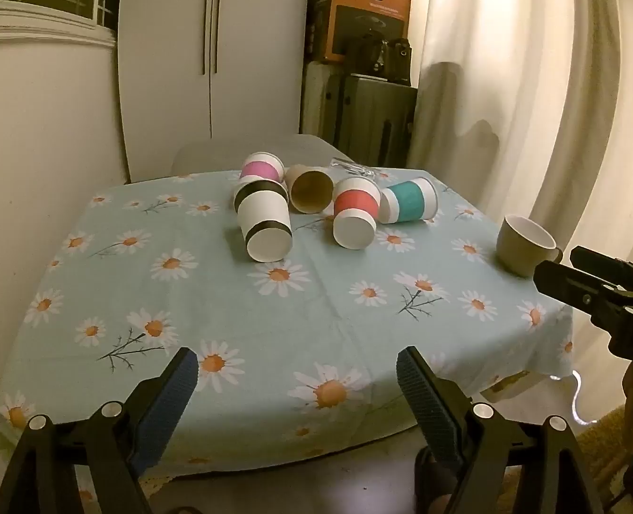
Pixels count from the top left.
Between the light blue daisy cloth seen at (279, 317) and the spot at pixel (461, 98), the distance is 1104 millimetres.
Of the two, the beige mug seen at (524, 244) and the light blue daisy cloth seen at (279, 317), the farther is the beige mug.
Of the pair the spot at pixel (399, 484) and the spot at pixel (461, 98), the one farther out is the spot at pixel (461, 98).
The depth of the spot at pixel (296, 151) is 856 millimetres.
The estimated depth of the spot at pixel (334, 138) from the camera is 1289 millimetres.
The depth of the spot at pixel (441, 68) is 948 millimetres.
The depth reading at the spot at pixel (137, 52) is 1005 millimetres.
